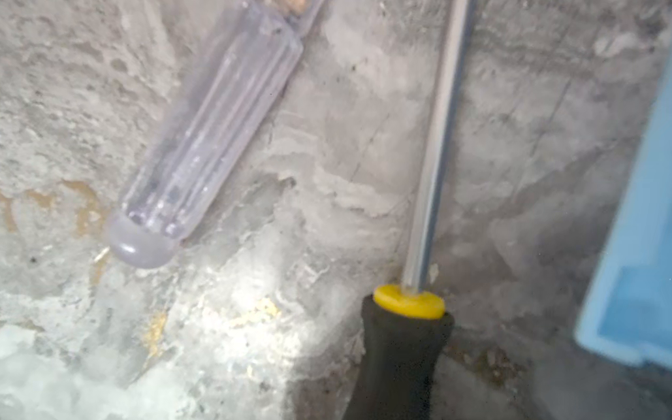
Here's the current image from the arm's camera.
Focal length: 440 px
Question: distance camera the spot at pixel (523, 93)
(Unit: cm) Just the number.
Answer: 8.6

Question: Measure how far the spot at pixel (48, 339) and the spot at pixel (555, 105) are from each other. (Unit: cm) Just the number.
Answer: 13.2

Question: Give me the range from the camera to the spot at pixel (86, 260). (Unit: cm) Just the number.
Answer: 11.1

Question: How far is the spot at pixel (555, 105) from me, looking through this camera? (Unit: cm) Just the number.
Answer: 8.5

Question: the depth at the spot at pixel (74, 292)? (Unit: cm) Just the number.
Answer: 11.3

